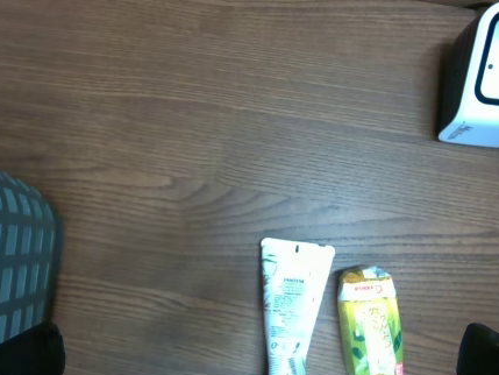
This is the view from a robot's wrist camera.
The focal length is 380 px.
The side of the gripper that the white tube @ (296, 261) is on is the right.
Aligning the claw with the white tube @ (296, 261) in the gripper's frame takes 1.6 in to the right and 5.8 in down.
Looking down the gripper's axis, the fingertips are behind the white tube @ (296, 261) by 10.2 in.
